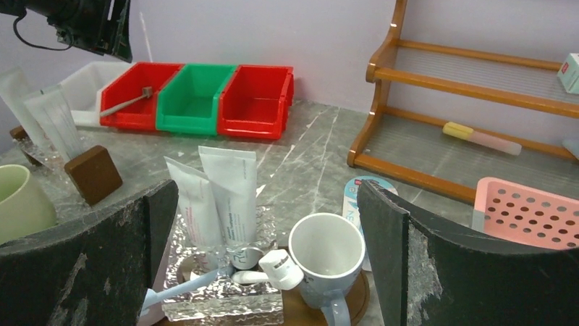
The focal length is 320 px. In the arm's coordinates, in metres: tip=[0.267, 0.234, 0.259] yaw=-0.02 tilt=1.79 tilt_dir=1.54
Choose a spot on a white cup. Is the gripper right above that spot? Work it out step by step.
White cup: at (326, 239)
Going straight down, the gripper lands at: (272, 271)
Offset right in the picture ≈ 0.049 m
Offset up in the picture ≈ 0.095 m
Picture right, in the arm's axes = (cos(yaw), sin(yaw)) = (cos(-0.02), sin(-0.02)) = (1.000, -0.020)
Picture up, in the arm's axes = (-sin(yaw), cos(yaw)) = (0.020, 1.000)
Move = offset right * picture right + offset up * picture up = 0.049 * (1.000, -0.020) + 0.095 * (0.020, 1.000) = (0.051, 0.094) m
New position = tip + move = (0.267, 0.234) + (0.051, 0.094) = (0.318, 0.328) m
Length of the move = sqrt(0.051^2 + 0.094^2) = 0.107 m
Lined up (within 0.02 m)? 0.107 >= 0.02, so no
